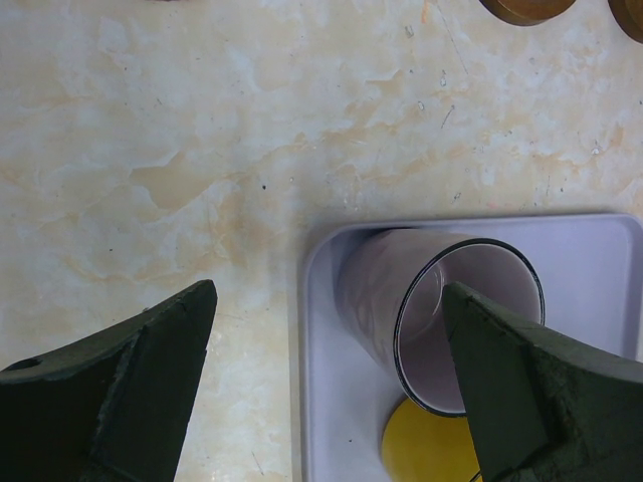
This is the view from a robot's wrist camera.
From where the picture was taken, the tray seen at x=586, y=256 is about 32.6 centimetres away.
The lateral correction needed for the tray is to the right.
